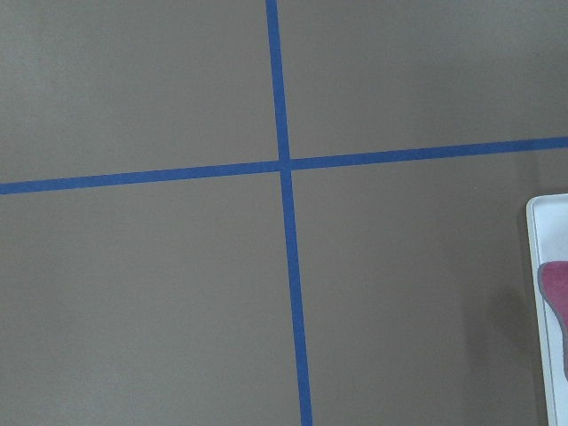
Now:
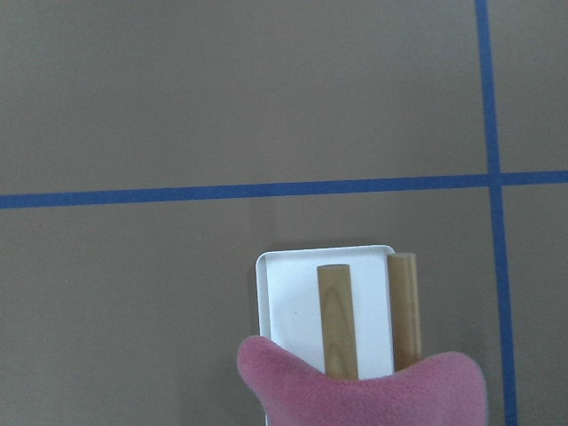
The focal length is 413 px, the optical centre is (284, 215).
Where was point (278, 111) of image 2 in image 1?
[536, 77]
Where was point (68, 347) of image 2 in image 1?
[371, 279]
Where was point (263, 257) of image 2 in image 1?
[532, 201]
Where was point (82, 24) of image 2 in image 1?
[370, 12]
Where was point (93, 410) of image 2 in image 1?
[393, 331]
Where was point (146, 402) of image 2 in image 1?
[437, 324]
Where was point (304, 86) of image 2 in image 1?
[557, 55]
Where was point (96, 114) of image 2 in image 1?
[385, 86]
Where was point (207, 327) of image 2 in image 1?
[485, 262]
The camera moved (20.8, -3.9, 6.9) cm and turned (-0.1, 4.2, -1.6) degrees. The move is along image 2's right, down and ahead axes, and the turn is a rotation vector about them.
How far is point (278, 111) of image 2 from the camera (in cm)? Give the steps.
Match in image 1: (536, 77)
Lens distortion: small
With the camera's turn undone = (536, 77) rotated by (0.1, -4.2, 1.6) degrees = (500, 88)
Shift in x = 500 − 278 = 222 px
Pixels from centre = 500 − 284 = 216 px
Depth = (focal length × move right − pixels from centre × move ahead) ÷ shift = (413 × 20.8 − 216 × 6.9) ÷ 222 = (8590.4 − 1490.4) ÷ 222 = 7100 ÷ 222 = 32.0 cm
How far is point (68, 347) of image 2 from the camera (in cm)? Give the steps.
Match in image 1: (371, 279)
Lens distortion: small
With the camera's turn undone = (371, 279) rotated by (0.1, -4.2, 1.6) degrees = (338, 279)
Shift in x = 338 − 68 = 270 px
Pixels from centre = 338 − 284 = 54 px
Depth = (focal length × move right − pixels from centre × move ahead) ÷ shift = (413 × 20.8 − 54 × 6.9) ÷ 270 = (8590.4 − 372.6) ÷ 270 = 8217.8 ÷ 270 = 30.4 cm
